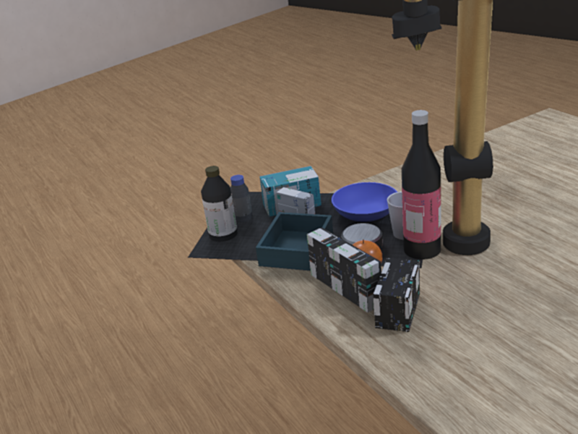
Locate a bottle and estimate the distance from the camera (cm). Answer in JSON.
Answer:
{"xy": [240, 199], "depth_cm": 165.1}

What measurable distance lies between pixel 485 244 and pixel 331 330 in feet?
1.271

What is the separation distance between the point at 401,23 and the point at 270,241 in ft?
2.061

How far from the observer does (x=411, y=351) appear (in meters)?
1.227

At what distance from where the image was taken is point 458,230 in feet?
4.794

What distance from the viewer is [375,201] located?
66.24 inches

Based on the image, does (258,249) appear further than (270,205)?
No

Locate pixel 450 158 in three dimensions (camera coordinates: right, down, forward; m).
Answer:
(0.307, -0.112, 1.375)

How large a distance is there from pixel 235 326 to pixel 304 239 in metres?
0.835

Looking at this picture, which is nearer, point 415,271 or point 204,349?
point 415,271

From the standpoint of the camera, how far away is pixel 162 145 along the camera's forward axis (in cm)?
371.2

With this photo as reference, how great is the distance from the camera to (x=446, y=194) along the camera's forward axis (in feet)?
5.549

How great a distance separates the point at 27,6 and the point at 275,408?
351.5 centimetres

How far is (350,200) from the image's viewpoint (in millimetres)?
1688

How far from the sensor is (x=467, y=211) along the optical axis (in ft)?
4.696

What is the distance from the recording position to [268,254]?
58.41 inches

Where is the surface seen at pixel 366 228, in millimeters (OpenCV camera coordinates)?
(164, 24, 1528)

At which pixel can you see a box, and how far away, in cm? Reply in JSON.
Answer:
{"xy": [295, 201], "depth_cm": 161.3}

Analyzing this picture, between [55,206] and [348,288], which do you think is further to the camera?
[55,206]
